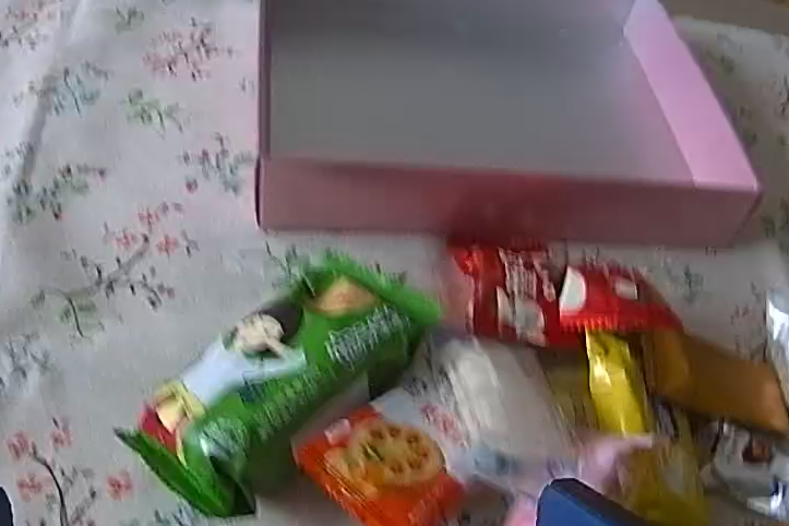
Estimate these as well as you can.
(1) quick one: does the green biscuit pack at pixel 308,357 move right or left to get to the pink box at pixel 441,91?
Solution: right
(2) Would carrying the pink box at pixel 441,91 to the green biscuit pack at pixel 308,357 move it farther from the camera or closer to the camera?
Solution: closer
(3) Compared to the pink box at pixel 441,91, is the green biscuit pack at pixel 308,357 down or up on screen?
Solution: down
